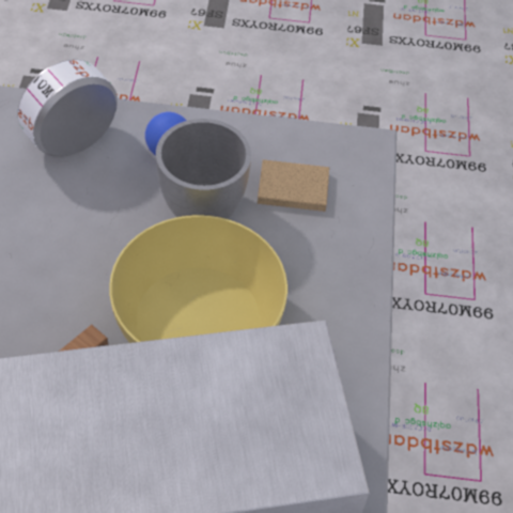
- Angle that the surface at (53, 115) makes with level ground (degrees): 90
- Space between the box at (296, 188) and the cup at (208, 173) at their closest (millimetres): 17
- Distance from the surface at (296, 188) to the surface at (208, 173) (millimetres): 78
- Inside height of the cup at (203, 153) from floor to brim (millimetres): 65
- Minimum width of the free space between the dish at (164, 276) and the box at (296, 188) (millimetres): 69
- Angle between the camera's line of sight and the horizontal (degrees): 54
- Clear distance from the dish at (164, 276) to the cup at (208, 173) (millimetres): 11
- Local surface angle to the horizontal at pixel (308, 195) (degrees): 0
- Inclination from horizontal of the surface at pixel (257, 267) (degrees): 66
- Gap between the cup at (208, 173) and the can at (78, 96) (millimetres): 75
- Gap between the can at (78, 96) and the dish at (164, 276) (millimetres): 138
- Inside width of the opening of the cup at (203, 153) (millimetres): 70
